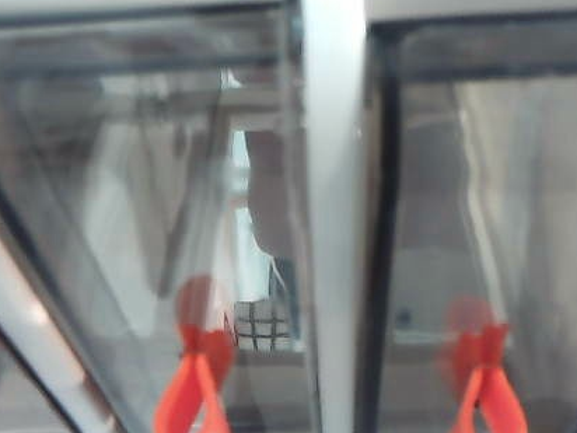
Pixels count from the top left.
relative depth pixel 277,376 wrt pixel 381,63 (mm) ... 49
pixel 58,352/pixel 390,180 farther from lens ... pixel 58,352
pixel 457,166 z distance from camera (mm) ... 76
